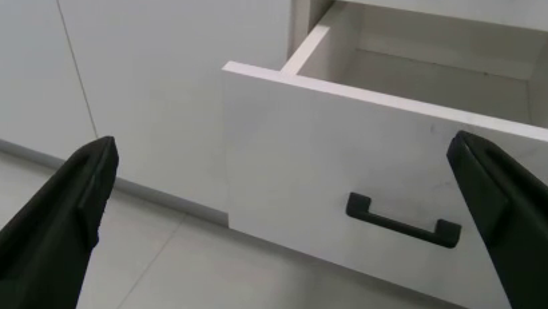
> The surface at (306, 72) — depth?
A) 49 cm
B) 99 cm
A)
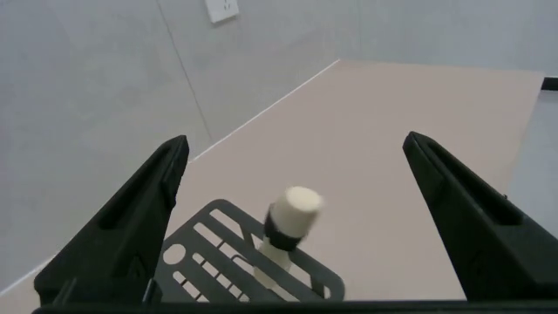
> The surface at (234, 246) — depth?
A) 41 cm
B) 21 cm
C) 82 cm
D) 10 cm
B)
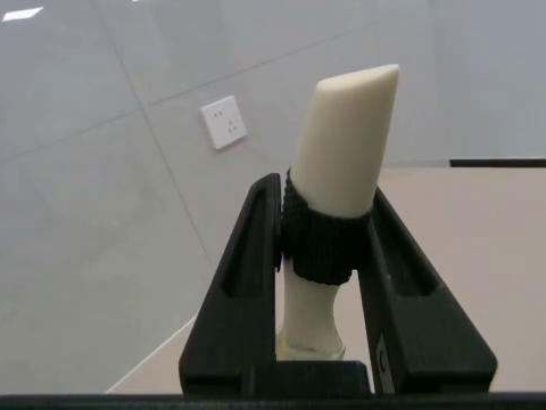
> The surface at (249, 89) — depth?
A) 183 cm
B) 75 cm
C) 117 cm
B)
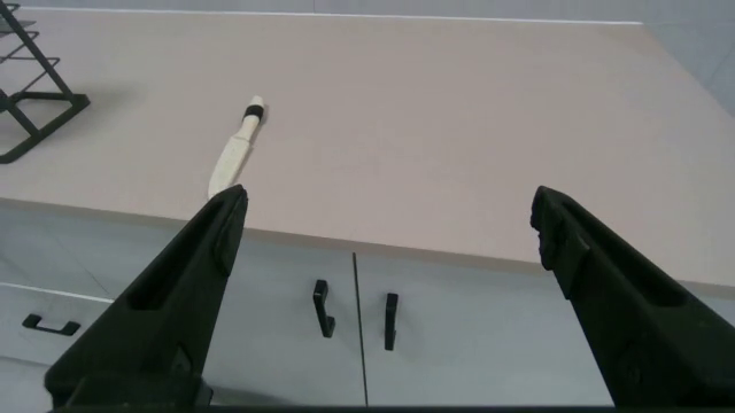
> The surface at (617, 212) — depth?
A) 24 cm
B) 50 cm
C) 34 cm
C)
